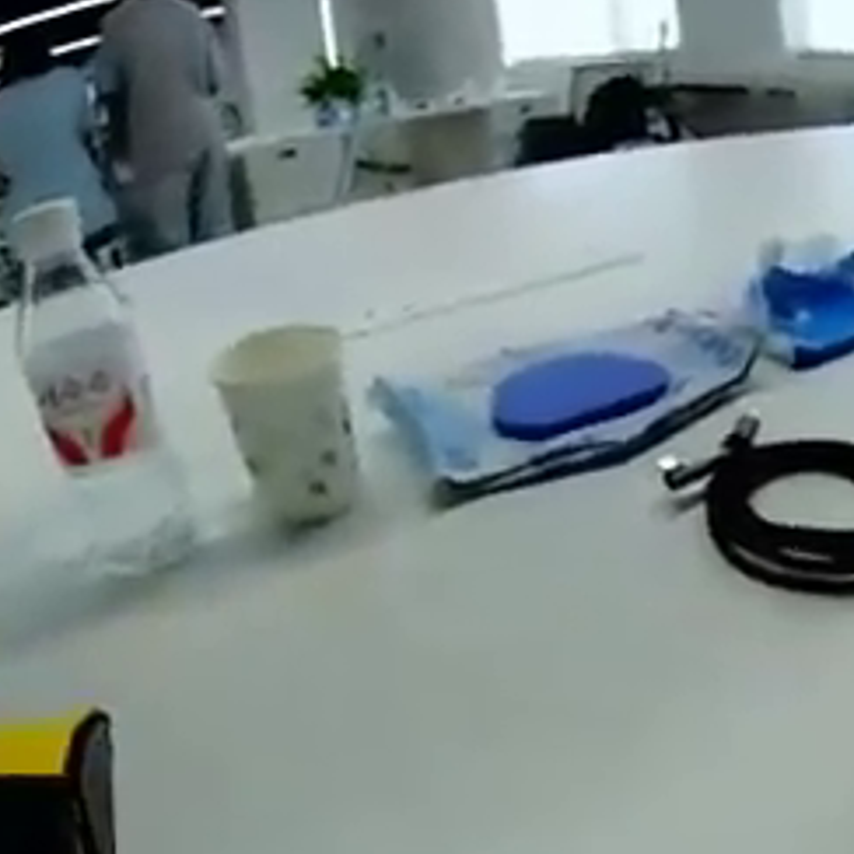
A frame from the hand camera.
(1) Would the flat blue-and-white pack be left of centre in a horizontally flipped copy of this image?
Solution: yes
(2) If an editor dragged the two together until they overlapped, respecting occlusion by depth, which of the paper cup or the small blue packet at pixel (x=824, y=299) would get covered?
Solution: the small blue packet
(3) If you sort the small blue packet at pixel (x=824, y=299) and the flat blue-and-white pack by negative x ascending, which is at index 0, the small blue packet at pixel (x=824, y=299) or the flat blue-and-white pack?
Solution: the small blue packet
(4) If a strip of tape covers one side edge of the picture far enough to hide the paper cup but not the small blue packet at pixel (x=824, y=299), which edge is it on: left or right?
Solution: left
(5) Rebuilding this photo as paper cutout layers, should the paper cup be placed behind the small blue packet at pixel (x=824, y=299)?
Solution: no
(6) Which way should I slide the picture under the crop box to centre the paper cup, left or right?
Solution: right
